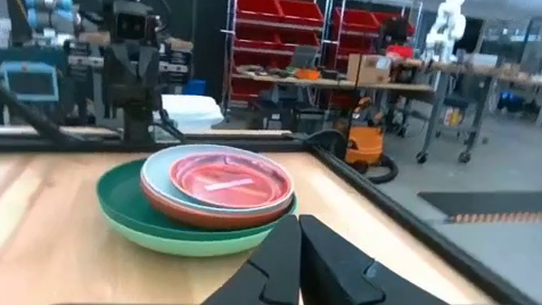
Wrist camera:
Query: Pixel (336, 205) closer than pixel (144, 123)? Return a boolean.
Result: True
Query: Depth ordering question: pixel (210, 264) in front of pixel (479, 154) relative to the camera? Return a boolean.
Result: True
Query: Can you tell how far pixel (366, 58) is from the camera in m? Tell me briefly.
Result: Seen from the camera, pixel (366, 58) lies at a depth of 3.198 m.
